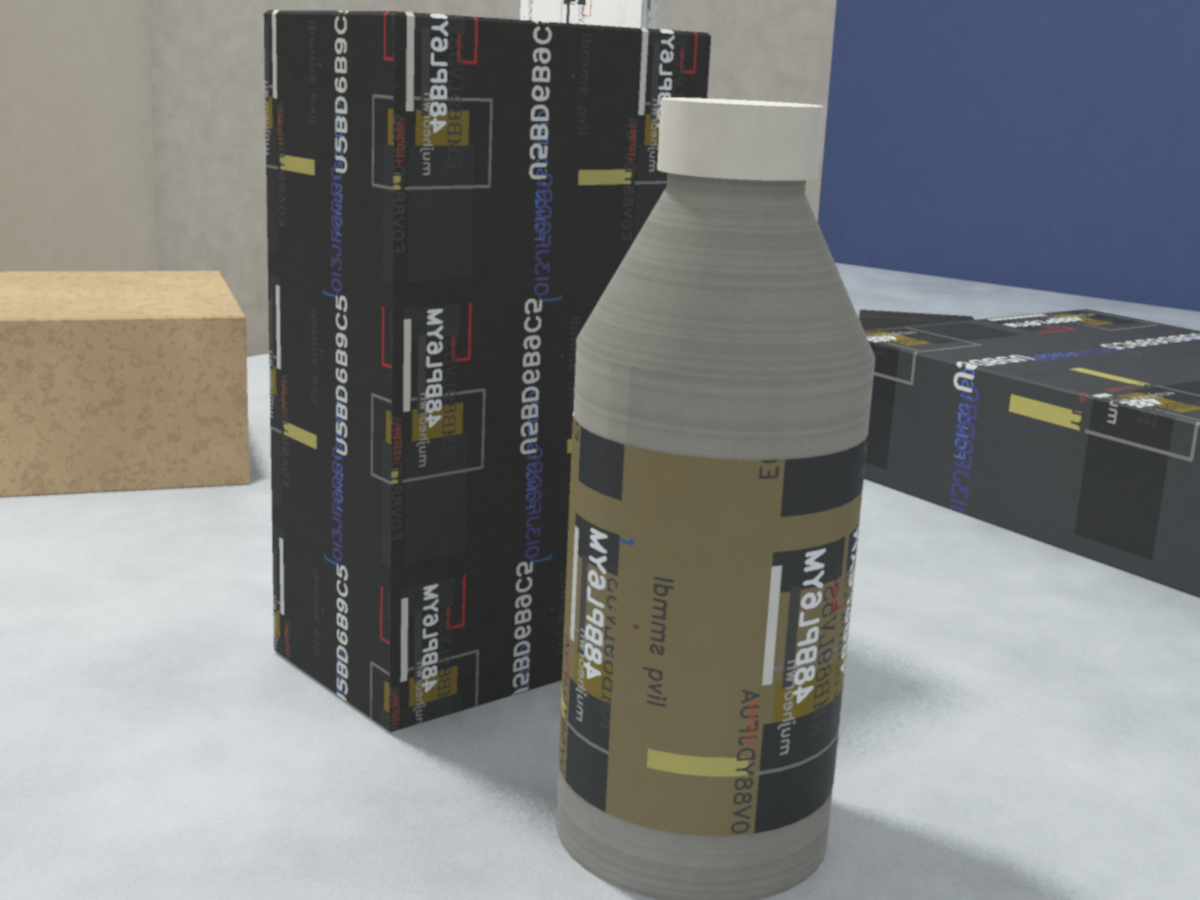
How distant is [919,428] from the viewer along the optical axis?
1.784 ft

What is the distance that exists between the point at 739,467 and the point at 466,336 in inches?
3.81

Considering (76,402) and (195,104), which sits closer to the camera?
(76,402)

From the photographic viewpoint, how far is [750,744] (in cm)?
26.8

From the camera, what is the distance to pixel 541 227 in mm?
333

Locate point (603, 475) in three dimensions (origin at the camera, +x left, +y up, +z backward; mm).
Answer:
(-1, -5, -265)

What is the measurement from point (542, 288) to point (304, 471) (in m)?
0.076

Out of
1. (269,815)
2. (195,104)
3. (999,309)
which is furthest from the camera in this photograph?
(195,104)

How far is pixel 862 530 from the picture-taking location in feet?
1.666

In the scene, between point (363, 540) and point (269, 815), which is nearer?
point (269, 815)

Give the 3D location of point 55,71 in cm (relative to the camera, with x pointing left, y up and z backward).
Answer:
(155.4, 108.0, -405.8)

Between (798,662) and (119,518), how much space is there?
0.967 feet

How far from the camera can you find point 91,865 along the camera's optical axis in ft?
0.918

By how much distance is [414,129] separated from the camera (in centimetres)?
30.5

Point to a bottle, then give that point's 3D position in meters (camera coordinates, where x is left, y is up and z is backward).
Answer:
[713, 523], at (-0.020, -0.013, -0.256)

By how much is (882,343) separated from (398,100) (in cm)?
29.9

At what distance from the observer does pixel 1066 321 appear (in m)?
0.627

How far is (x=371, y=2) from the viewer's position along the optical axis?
13.991 feet
